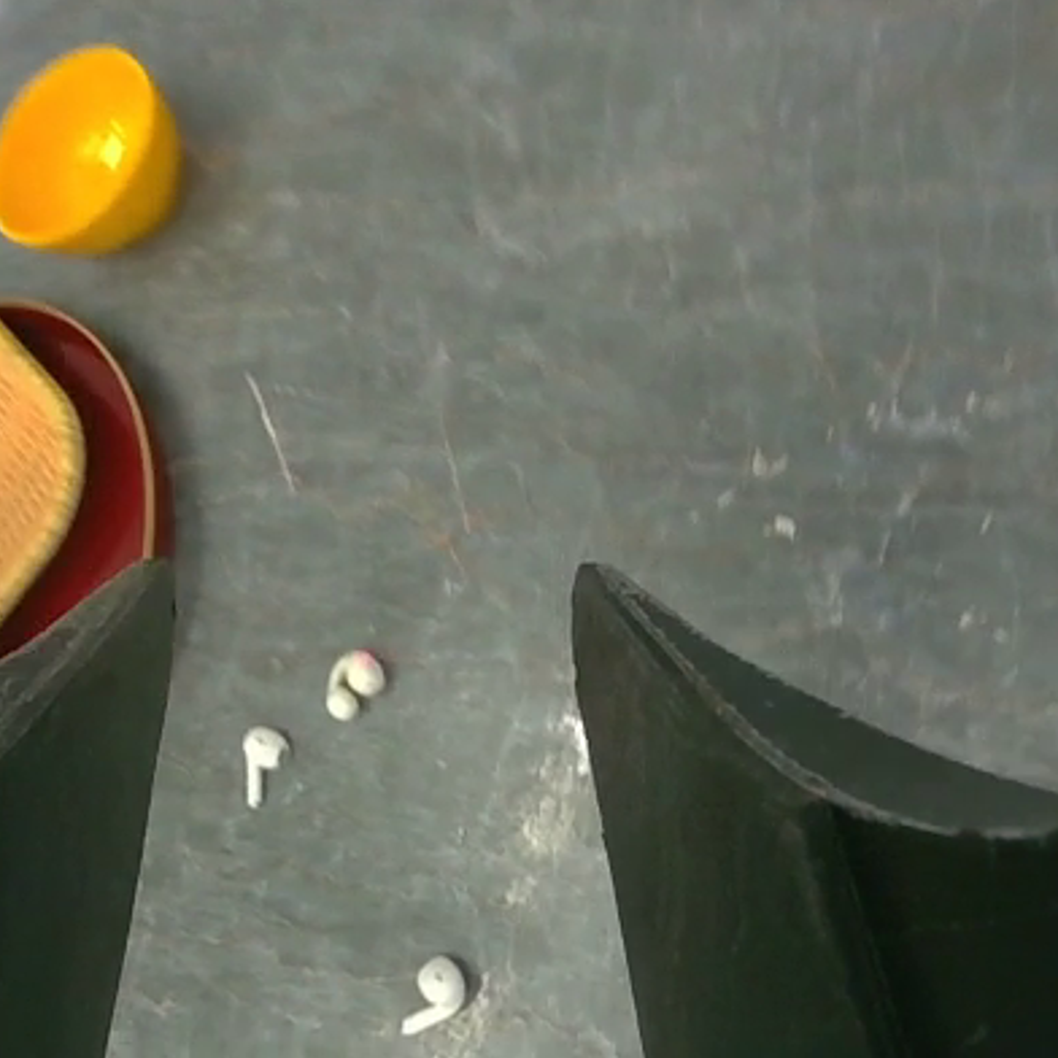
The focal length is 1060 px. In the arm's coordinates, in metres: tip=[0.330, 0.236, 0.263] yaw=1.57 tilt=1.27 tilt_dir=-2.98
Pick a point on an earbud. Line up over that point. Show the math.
Earbud: at (441, 983)
Where the gripper would land: (725, 733)
Offset right in the picture ≈ -0.106 m
Offset up in the picture ≈ -0.081 m
Picture right, in the arm's axes = (cos(yaw), sin(yaw)) = (cos(1.57), sin(1.57)) = (0.001, 1.000)
Picture up, in the arm's axes = (-sin(yaw), cos(yaw)) = (-1.000, 0.001)
Move = offset right · picture right + offset up · picture up = -0.106 · (0.001, 1.000) + (-0.081) · (-1.000, 0.001) = (0.081, -0.106) m
Goal = tip + move = (0.330, 0.236) + (0.081, -0.106) = (0.411, 0.130) m
Distance to move = √(0.081² + (-0.106)²) = 0.133 m
Lined up before the move (within 0.02 m)? 0.133 ≥ 0.02, so no
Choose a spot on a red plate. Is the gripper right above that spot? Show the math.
Red plate: at (117, 519)
Where the gripper would land: (725, 733)
Offset right in the picture ≈ -0.274 m
Offset up in the picture ≈ 0.114 m
Picture right, in the arm's axes = (cos(yaw), sin(yaw)) = (cos(1.57), sin(1.57)) = (0.001, 1.000)
Picture up, in the arm's axes = (-sin(yaw), cos(yaw)) = (-1.000, 0.001)
Move = offset right · picture right + offset up · picture up = -0.274 · (0.001, 1.000) + 0.114 · (-1.000, 0.001) = (-0.114, -0.274) m
Goal = tip + move = (0.330, 0.236) + (-0.114, -0.274) = (0.216, -0.038) m
Distance to move = √((-0.114)² + (-0.274)²) = 0.297 m
Lined up (within 0.02 m)? 0.297 ≥ 0.02, so no
